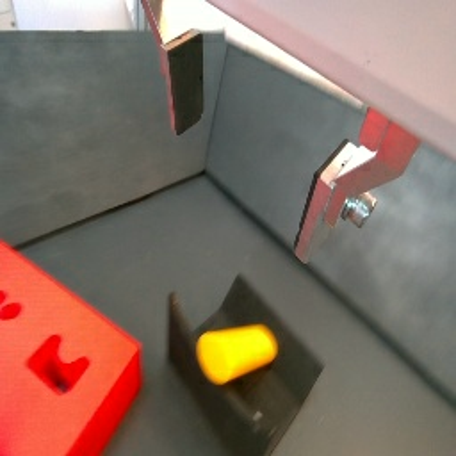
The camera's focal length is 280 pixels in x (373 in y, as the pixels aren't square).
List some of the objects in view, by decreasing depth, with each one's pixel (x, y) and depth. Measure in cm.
red block: [68, 374], 23.0 cm
yellow plastic cylinder: [223, 357], 21.5 cm
black angled tray: [250, 415], 20.7 cm

